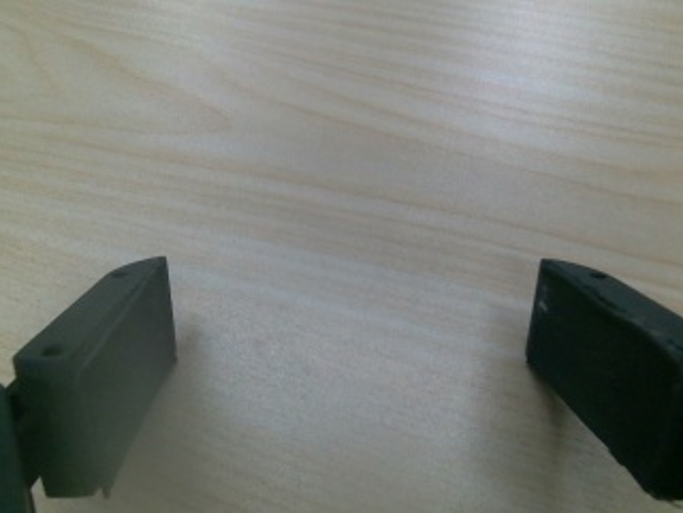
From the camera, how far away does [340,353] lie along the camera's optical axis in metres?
0.106

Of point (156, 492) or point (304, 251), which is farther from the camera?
point (304, 251)

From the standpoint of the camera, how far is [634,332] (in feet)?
0.226

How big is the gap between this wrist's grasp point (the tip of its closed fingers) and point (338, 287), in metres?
0.003

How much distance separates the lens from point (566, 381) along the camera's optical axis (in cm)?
8.4

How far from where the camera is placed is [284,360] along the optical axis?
10.4cm

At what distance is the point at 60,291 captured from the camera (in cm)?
10.8

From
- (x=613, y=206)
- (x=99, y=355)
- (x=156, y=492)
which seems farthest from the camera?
(x=613, y=206)

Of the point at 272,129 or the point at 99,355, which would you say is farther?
the point at 272,129

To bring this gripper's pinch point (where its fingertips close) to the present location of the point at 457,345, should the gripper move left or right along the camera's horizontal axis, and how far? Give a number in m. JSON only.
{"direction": "right", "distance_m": 0.025}

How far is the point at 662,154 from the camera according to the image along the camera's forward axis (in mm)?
142

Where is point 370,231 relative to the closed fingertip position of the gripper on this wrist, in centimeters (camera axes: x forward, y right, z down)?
(0.9, 0.6, -1.3)

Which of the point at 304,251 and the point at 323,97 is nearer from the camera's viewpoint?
the point at 304,251

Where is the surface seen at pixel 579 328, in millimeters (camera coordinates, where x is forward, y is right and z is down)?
(80, 40, 12)

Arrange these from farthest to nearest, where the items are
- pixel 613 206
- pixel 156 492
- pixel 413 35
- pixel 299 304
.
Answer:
pixel 413 35 > pixel 613 206 > pixel 299 304 > pixel 156 492

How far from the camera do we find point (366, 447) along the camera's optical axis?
0.097m

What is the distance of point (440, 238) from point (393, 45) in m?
0.076

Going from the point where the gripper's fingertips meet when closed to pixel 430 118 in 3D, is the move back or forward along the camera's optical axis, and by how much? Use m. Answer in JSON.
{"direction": "forward", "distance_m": 0.030}

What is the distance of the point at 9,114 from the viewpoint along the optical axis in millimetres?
133

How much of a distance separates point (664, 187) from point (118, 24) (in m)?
0.180

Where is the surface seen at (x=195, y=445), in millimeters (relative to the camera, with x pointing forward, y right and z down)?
(94, -30, 39)

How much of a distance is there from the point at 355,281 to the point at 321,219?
0.065 feet

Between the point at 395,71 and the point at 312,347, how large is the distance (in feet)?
0.316

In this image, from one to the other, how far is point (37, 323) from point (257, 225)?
57mm

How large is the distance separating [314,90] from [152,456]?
11.1cm

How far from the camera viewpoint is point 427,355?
0.107 metres

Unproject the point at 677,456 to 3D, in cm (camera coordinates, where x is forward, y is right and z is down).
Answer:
(6.5, 4.5, 2.7)
